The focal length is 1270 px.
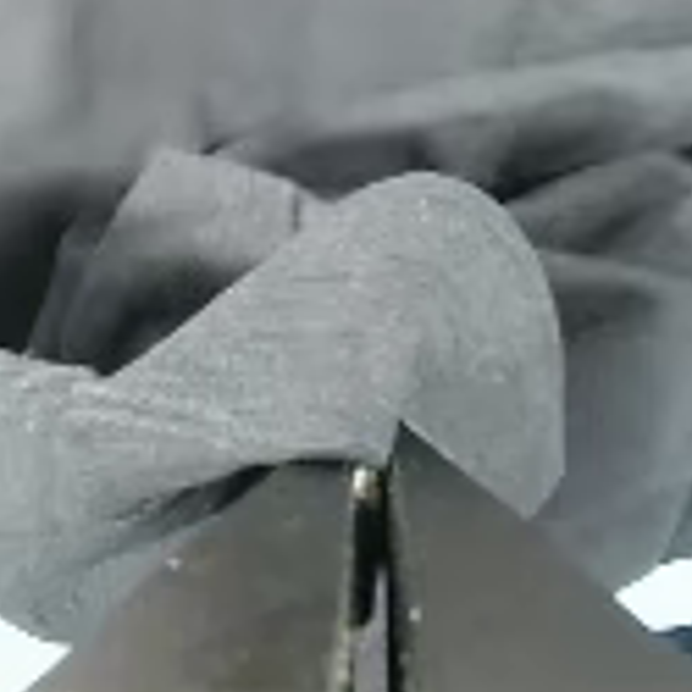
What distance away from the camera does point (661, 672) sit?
10.3cm

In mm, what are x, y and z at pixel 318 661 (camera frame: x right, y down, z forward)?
(-2, 26, 106)

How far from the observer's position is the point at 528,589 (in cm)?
11.7

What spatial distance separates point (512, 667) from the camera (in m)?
0.103

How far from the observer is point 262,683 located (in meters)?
0.101

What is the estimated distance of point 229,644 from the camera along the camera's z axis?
106 millimetres

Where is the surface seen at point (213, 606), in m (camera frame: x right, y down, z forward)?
(-0.012, 0.023, 0.113)

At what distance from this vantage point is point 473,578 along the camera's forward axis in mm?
120

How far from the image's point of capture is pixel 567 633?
0.109 meters

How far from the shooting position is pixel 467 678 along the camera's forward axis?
0.332 feet

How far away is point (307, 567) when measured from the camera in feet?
0.401

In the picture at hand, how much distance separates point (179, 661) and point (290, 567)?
21 mm

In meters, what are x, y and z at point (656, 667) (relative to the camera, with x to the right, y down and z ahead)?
(0.025, 0.026, 0.103)
